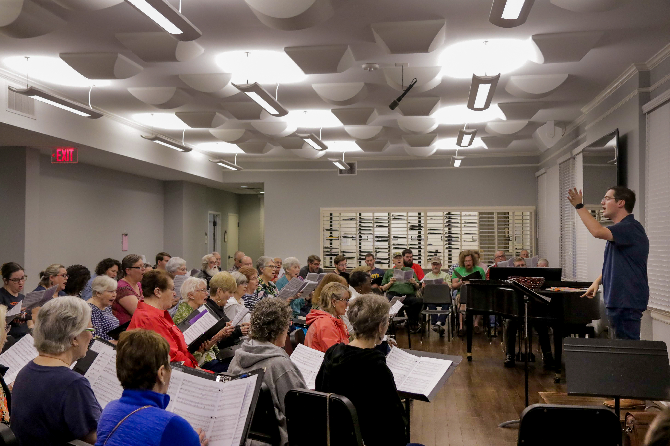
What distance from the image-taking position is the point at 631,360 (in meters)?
2.88

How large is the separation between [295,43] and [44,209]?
5434 mm

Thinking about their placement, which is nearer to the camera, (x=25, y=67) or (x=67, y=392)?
(x=67, y=392)

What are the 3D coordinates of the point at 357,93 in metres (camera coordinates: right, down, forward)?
(0.28, -1.60, 6.62)

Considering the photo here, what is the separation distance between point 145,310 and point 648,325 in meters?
5.04

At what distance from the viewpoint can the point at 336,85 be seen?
6.61 meters

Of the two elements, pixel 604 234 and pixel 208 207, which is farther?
pixel 208 207

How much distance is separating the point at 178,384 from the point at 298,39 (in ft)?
12.7

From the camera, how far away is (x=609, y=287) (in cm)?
401

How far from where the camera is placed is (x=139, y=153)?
30.0 ft

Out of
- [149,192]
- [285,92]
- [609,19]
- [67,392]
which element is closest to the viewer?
[67,392]

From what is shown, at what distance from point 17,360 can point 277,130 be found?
6.22 metres

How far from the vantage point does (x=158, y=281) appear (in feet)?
12.6

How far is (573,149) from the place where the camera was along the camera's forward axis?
8766mm

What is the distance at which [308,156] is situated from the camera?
11.2m

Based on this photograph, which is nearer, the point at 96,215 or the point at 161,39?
the point at 161,39

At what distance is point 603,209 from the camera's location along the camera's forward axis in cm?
688

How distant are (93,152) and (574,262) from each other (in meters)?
7.76

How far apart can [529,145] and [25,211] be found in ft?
30.6

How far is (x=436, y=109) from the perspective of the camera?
743 centimetres

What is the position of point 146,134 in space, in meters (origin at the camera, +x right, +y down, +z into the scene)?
(-3.28, -1.54, 9.32)

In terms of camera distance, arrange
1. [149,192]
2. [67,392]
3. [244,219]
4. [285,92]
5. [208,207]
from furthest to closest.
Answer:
[244,219]
[208,207]
[149,192]
[285,92]
[67,392]

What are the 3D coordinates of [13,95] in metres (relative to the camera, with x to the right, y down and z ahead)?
(-3.79, -1.50, 6.31)
